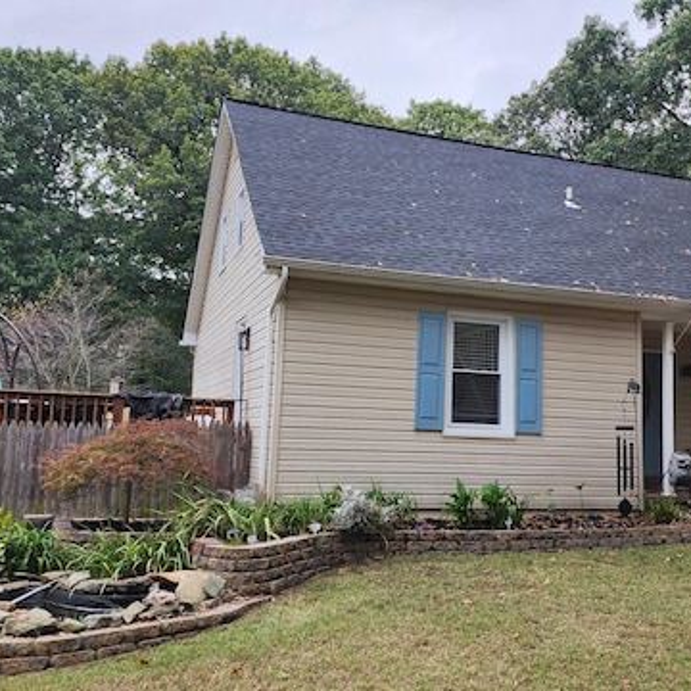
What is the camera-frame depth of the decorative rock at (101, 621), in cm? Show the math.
Edge pixels: (81, 625), (128, 618)
Physical size across the line of sight ≈ 30.3 cm
Size in the image = √((128 - 81)² + (625 - 618)²) = 48 px
Focal length ≈ 730 px
Distance from the camera = focal length × physical size / size in the image = 730 × 30.3 / 48 = 460.8 cm
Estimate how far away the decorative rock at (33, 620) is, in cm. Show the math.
Edge pixels: (3, 626), (57, 619)
Physical size across the line of sight ≈ 34.3 cm
Size in the image = √((57 - 3)² + (626 - 619)²) = 54 px
Distance from the camera = focal length × physical size / size in the image = 730 × 34.3 / 54 = 463.7 cm
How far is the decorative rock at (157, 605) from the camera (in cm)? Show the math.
Edge pixels: (139, 618), (181, 606)
Physical size across the line of sight ≈ 30.1 cm
Size in the image = √((181 - 139)² + (618 - 606)²) = 44 px
Distance from the camera = focal length × physical size / size in the image = 730 × 30.1 / 44 = 499.4 cm
